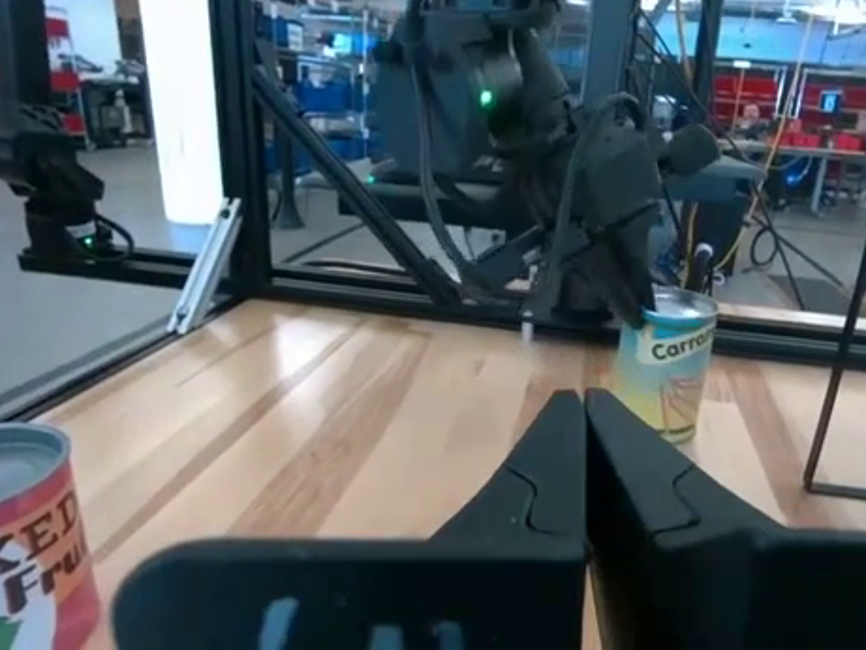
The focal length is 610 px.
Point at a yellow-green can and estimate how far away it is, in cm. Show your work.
Location: (664, 355)
Edges: (618, 354), (705, 371)
Span in the image = √((705 − 618)² + (371 − 354)²) = 89 px
Physical span ≈ 6.3 cm
Depth = focal length × physical span ÷ span in the image = 610 × 6.3 ÷ 89 = 43.2 cm
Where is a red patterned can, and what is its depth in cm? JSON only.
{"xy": [0, 577], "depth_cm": 21.5}
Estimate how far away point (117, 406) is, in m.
0.432
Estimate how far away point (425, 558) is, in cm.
3.4
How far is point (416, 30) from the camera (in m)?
0.295
